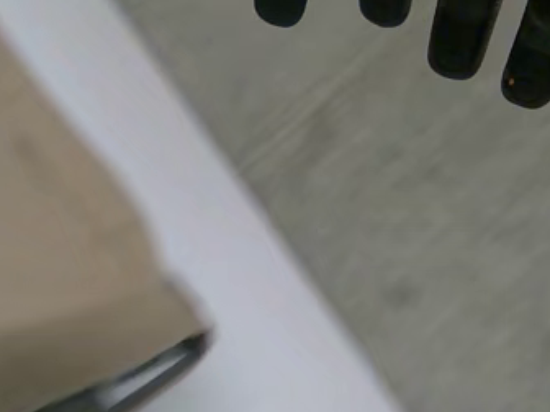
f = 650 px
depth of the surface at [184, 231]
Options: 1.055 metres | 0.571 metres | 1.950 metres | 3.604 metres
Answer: 0.571 metres
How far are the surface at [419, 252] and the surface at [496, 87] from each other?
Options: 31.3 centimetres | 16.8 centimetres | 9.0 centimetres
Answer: 16.8 centimetres
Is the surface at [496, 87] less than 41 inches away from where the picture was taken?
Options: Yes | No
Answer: Yes
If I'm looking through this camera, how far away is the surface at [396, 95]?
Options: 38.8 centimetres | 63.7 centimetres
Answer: 63.7 centimetres
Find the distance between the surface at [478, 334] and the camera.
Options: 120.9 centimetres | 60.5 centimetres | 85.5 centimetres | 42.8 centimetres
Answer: 60.5 centimetres
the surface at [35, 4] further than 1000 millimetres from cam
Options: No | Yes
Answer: No
